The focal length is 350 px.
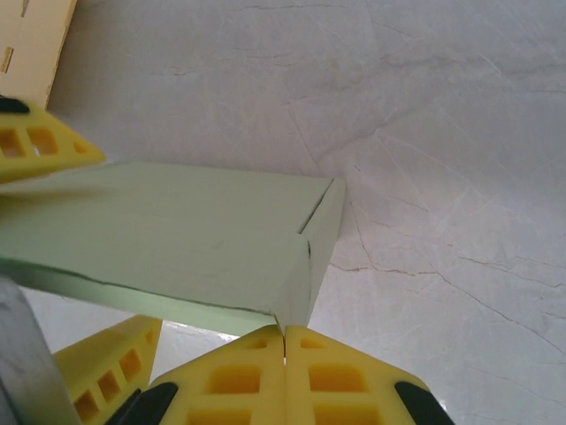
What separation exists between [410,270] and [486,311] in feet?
0.15

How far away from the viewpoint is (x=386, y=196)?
20.6 centimetres

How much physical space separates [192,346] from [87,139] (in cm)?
17.1

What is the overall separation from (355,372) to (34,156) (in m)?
0.13

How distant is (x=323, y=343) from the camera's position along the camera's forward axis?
0.257 ft

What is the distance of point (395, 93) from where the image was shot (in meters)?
0.20

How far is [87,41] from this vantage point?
25.6 centimetres

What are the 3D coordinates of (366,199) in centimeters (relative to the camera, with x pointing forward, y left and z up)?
(20.9, -5.3, 0.8)

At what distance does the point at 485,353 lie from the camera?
19.5 cm

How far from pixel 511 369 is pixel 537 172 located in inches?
4.33

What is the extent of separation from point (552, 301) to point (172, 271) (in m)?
0.20

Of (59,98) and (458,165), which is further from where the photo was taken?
(59,98)

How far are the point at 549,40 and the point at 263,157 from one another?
16.8 cm

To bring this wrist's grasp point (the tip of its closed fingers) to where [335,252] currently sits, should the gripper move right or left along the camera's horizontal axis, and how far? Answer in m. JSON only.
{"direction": "right", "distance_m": 0.034}

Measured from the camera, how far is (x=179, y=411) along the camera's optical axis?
0.183ft

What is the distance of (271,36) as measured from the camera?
0.22 m

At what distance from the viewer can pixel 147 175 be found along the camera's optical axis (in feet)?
0.70

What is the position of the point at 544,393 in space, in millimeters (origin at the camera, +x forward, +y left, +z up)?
(188, -145, -98)

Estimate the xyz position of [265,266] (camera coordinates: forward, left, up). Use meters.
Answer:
(0.105, 0.004, -0.016)

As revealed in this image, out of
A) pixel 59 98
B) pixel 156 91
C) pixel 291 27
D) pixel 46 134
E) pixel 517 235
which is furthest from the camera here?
pixel 59 98

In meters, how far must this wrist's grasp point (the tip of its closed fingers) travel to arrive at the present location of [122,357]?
0.09

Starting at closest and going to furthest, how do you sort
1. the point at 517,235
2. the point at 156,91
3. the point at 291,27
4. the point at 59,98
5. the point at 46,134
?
the point at 46,134, the point at 517,235, the point at 291,27, the point at 156,91, the point at 59,98

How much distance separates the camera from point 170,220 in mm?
133

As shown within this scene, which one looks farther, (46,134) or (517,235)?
(517,235)

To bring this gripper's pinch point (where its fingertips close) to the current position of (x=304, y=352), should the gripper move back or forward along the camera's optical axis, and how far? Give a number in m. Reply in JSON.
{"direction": "back", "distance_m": 0.019}

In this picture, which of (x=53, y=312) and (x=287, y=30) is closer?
(x=287, y=30)

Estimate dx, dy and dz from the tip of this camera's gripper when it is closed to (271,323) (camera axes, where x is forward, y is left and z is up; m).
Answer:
(-0.006, 0.003, 0.008)
